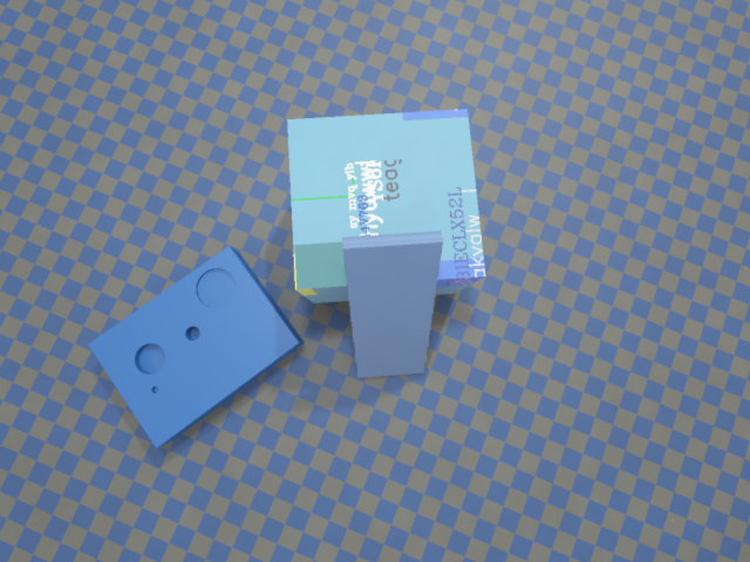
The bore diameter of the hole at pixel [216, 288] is 0.029 m.
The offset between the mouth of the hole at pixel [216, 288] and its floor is 0.003 m.
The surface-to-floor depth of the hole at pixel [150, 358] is 0.007 m.
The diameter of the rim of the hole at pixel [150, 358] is 0.022 m.
